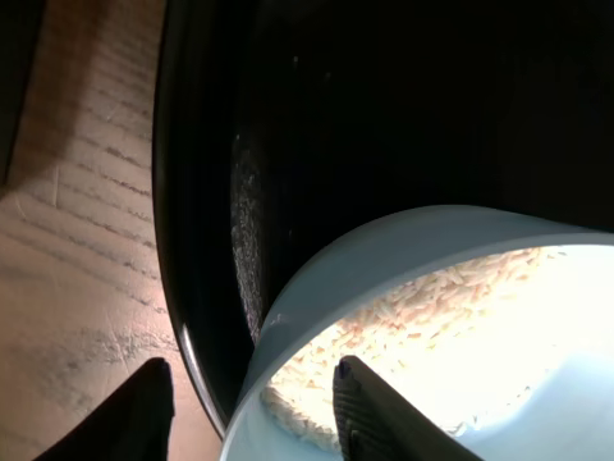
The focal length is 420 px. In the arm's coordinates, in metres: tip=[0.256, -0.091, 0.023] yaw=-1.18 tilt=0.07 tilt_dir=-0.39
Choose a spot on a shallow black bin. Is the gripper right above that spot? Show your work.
Shallow black bin: pixel (351, 110)
Spot straight below the gripper: (246, 305)
Gap right in the image ≈ 0.026 m
Gap up in the image ≈ 0.055 m
Image right, in the arm's axes = (cos(yaw), sin(yaw)) = (cos(-1.18), sin(-1.18)) = (0.381, -0.925)
Image up, in the arm's axes = (-sin(yaw), cos(yaw)) = (0.925, 0.381)
Move = gap right × image right + gap up × image up = 0.026 × (0.381, -0.925) + 0.055 × (0.925, 0.381) = (0.061, -0.003) m
Goal = tip + move = (0.256, -0.091) + (0.061, -0.003) = (0.317, -0.094) m
Length of the move = √(0.061² + (-0.003)²) = 0.061 m
Lined up (within 0.02 m)? 0.061 ≥ 0.02, so no
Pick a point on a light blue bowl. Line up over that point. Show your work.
Light blue bowl: pixel (587, 420)
Spot straight below the gripper: (246, 305)
Gap right in the image ≈ 0.094 m
Gap up in the image ≈ -0.024 m
Image right, in the arm's axes = (cos(yaw), sin(yaw)) = (cos(-1.18), sin(-1.18)) = (0.381, -0.925)
Image up, in the arm's axes = (-sin(yaw), cos(yaw)) = (0.925, 0.381)
Move = gap right × image right + gap up × image up = 0.094 × (0.381, -0.925) + (-0.024) × (0.925, 0.381) = (0.014, -0.096) m
Goal = tip + move = (0.256, -0.091) + (0.014, -0.096) = (0.270, -0.187) m
Length of the move = √(0.014² + (-0.096)²) = 0.097 m
Lined up before the move (within 0.02 m)? 0.097 ≥ 0.02, so no
